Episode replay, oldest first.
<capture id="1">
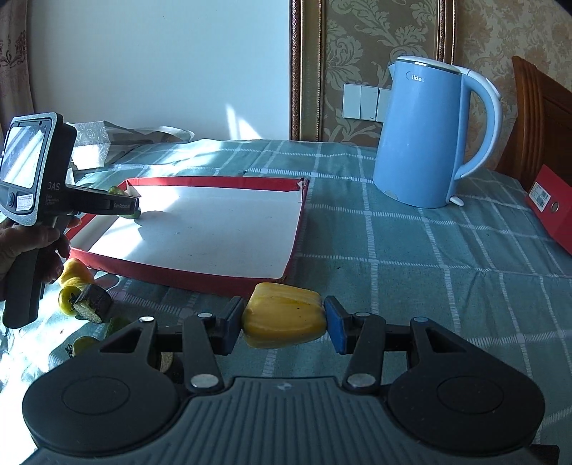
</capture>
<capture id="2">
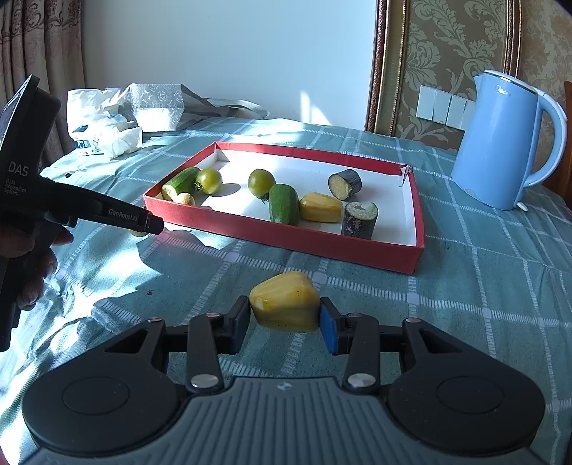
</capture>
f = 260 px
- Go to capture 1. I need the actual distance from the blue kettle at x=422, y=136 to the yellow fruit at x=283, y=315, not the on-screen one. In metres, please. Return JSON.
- {"value_m": 0.353}
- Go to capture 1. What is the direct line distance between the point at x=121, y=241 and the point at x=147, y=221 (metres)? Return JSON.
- {"value_m": 0.049}
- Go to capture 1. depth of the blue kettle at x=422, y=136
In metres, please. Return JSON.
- {"value_m": 0.338}
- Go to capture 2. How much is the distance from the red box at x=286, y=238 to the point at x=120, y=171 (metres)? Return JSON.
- {"value_m": 0.369}
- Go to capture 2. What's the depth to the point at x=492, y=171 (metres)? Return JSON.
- {"value_m": 0.339}
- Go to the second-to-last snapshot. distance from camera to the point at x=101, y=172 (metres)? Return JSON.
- {"value_m": 0.521}
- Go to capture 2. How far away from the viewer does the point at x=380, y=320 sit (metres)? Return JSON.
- {"value_m": 0.206}
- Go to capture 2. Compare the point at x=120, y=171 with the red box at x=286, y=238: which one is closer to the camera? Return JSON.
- {"value": "red box at x=286, y=238"}
